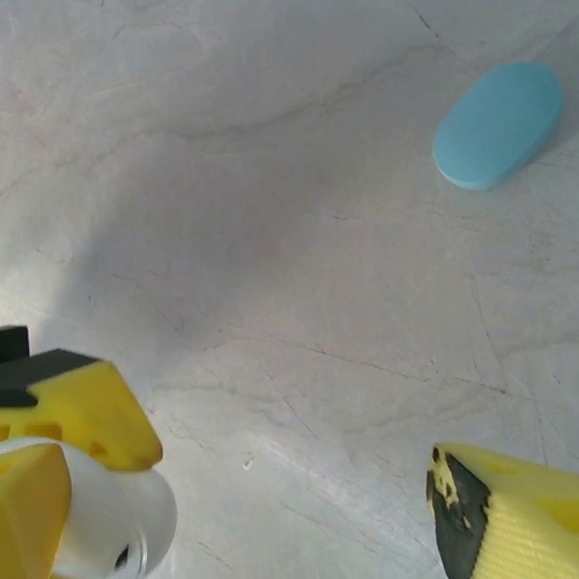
> How much does the wrist need to advance for the fingertips to be even with the light blue oval case at column 499, row 124?
~6.3 inches
> Work out how far left or right the light blue oval case at column 499, row 124 is from the claw.
right: 4.6 inches
> Along the gripper frame's vertical axis, how far is the light blue oval case at column 499, row 124 from where the gripper points?
up: 1.8 inches
